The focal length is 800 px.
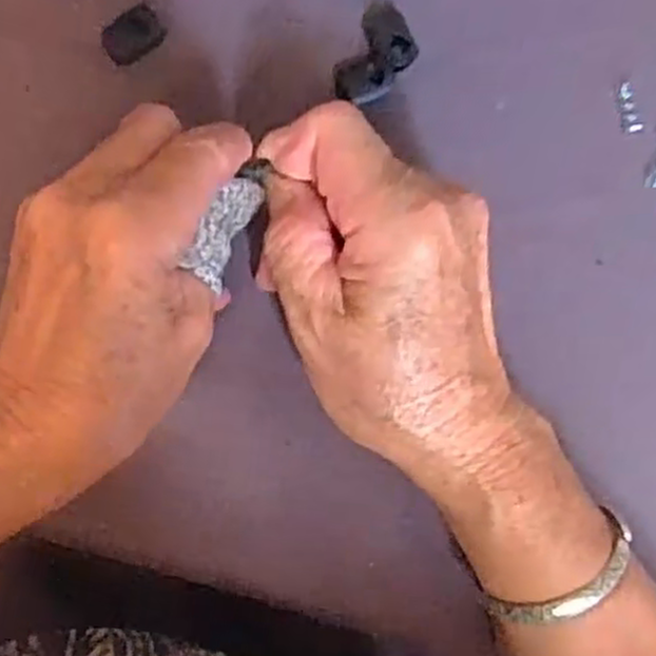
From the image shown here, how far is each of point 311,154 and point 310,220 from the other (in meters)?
0.020

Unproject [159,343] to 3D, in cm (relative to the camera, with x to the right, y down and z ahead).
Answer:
(-5.2, 0.5, 24.2)

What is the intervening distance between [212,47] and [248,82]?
18 mm

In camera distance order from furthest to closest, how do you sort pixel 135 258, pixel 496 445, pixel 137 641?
1. pixel 137 641
2. pixel 496 445
3. pixel 135 258

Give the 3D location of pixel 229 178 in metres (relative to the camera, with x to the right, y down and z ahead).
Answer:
(-0.034, -0.048, 0.276)

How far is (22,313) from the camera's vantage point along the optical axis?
0.772 ft

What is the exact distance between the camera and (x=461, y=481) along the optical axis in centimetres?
26.9

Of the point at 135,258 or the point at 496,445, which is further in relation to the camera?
the point at 496,445

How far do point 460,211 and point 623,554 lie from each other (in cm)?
12.9

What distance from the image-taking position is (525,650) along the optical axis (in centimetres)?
28.3

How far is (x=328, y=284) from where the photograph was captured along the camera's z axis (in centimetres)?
26.5

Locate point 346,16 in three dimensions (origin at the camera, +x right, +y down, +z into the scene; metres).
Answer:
(0.003, -0.115, 0.339)

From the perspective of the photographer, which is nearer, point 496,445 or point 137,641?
point 496,445

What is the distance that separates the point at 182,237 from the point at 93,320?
3.5 cm

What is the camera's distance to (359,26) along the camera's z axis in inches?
13.36

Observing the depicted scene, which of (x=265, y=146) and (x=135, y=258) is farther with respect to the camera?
(x=265, y=146)

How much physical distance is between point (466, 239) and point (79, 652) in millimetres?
213

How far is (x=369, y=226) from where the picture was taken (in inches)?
10.06

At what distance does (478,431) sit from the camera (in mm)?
268

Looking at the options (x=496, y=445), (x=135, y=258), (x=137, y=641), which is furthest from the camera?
(x=137, y=641)

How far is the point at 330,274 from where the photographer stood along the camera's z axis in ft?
0.874

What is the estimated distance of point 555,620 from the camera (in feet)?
0.903

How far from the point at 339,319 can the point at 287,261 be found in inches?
1.05
